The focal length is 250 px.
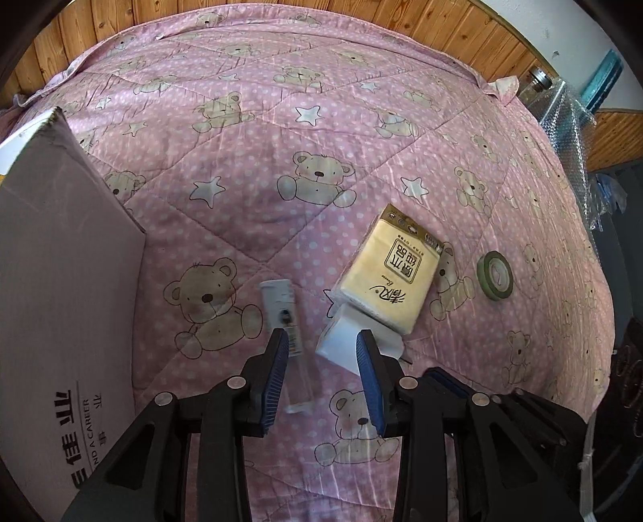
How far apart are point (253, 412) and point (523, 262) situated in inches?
12.06

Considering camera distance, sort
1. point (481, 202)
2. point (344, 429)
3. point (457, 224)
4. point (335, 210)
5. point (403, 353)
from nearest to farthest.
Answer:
point (344, 429), point (403, 353), point (335, 210), point (457, 224), point (481, 202)

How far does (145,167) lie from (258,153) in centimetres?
10.1

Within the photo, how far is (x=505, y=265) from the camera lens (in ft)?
0.656

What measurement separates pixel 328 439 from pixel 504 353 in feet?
0.583

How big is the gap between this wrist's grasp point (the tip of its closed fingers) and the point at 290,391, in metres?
0.043

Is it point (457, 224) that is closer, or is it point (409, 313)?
point (409, 313)

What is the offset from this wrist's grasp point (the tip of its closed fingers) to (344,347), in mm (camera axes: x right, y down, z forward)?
(14, 9, 7)

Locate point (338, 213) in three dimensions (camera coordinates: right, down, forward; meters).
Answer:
(0.012, -0.043, 0.179)

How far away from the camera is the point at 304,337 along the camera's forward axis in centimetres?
14.9

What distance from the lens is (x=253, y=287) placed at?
0.151 meters

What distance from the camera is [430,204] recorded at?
20.6cm

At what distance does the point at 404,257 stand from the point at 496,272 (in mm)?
124

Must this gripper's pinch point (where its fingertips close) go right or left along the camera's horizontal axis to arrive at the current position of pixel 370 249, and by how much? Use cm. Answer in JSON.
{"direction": "right", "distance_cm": 3.0}

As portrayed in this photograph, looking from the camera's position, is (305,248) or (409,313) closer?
(409,313)

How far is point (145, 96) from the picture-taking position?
0.177 m

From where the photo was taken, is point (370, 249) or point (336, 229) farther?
point (336, 229)

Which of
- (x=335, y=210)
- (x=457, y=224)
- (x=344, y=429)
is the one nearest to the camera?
(x=344, y=429)

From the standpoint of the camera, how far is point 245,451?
119 millimetres

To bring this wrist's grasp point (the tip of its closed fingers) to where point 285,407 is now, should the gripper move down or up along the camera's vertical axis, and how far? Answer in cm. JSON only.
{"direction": "down", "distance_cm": 4.8}

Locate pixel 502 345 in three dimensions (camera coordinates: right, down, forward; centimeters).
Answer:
(17.1, 6.9, 18.0)

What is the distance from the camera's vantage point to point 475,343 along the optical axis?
0.174 meters

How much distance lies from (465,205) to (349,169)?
5.11 inches

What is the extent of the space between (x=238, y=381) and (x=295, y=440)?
0.083m

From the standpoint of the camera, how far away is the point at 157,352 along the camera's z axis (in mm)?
125

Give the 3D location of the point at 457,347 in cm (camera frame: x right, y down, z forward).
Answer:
(10.9, 6.1, 17.0)

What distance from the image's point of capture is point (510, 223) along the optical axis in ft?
0.766
